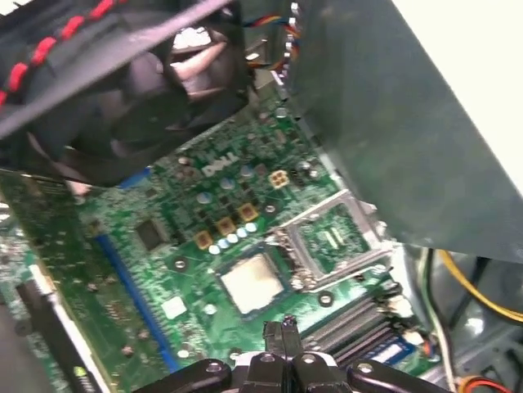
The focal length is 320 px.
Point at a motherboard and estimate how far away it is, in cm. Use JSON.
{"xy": [234, 235], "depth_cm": 22.5}
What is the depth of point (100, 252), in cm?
21.4
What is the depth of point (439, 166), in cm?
12.1
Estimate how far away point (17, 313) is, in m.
0.227
